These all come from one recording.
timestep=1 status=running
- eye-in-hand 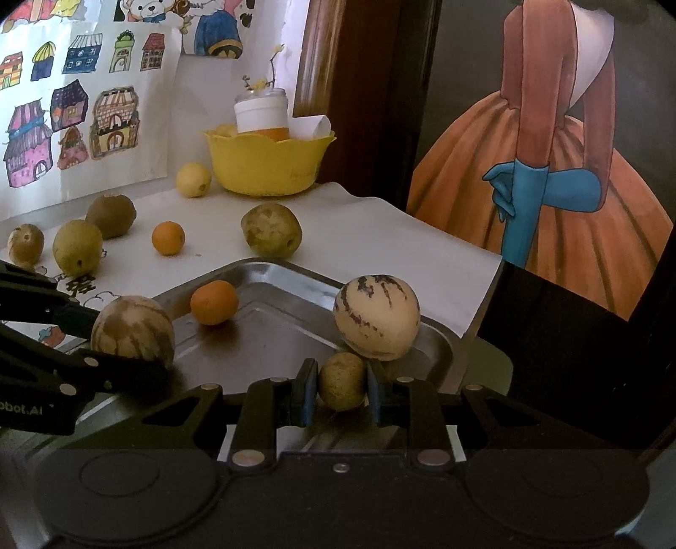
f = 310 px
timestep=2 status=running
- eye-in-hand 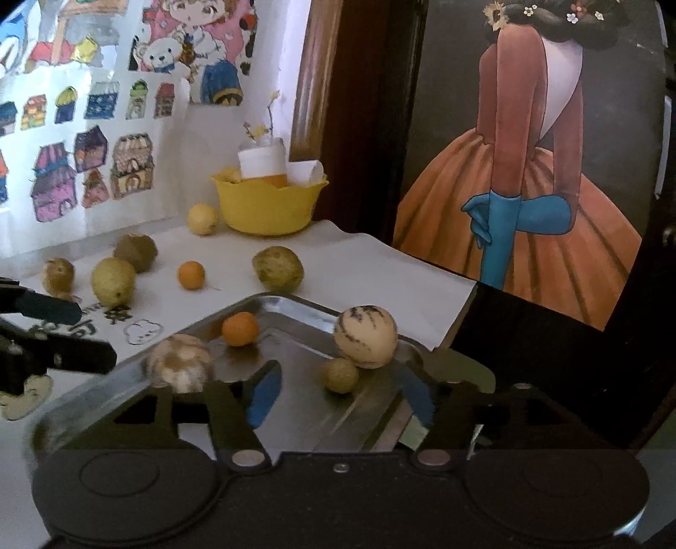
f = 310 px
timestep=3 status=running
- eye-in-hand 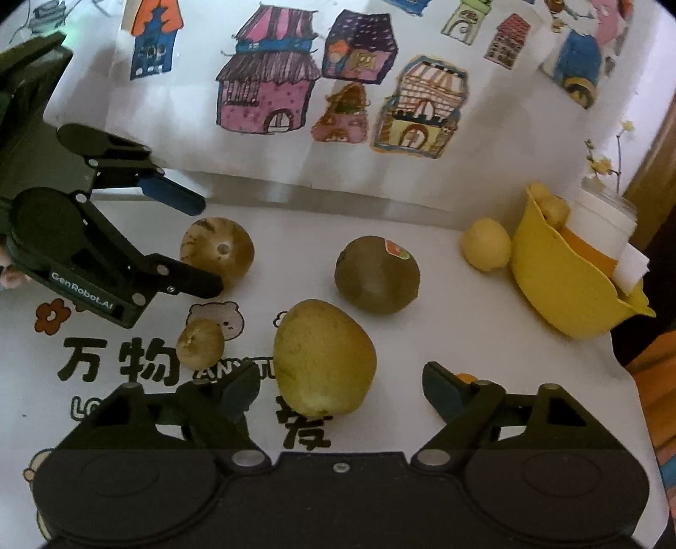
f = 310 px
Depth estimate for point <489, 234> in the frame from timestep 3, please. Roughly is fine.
306 mm.

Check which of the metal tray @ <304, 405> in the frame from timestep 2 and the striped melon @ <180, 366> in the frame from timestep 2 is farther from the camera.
The metal tray.

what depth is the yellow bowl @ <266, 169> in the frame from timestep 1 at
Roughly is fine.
403 mm.

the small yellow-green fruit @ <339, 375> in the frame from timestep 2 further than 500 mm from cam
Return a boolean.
False

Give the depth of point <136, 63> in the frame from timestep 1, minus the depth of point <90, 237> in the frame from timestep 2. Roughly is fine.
-83 mm.

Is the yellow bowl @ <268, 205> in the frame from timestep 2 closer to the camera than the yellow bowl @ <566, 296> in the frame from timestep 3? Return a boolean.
False

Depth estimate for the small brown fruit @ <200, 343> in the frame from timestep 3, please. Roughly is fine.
157 mm.

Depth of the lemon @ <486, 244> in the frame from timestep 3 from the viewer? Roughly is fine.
306 mm.

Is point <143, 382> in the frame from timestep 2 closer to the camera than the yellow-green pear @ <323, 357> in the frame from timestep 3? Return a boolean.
False

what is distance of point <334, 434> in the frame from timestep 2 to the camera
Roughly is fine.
201 mm.

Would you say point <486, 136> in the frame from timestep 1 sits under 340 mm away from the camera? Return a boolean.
False

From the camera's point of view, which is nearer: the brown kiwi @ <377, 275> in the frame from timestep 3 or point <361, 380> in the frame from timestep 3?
Point <361, 380> in the frame from timestep 3.

